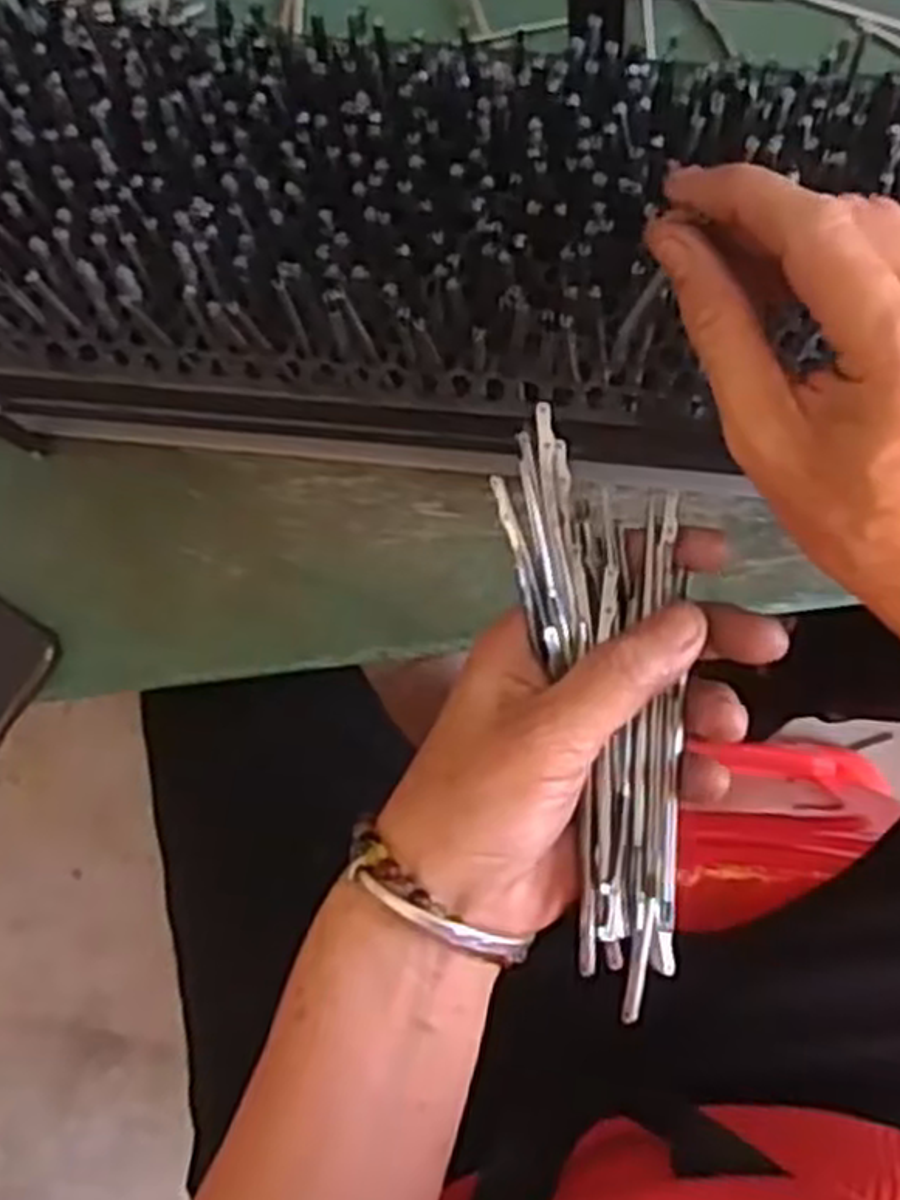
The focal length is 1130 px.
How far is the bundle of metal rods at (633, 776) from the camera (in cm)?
33.7
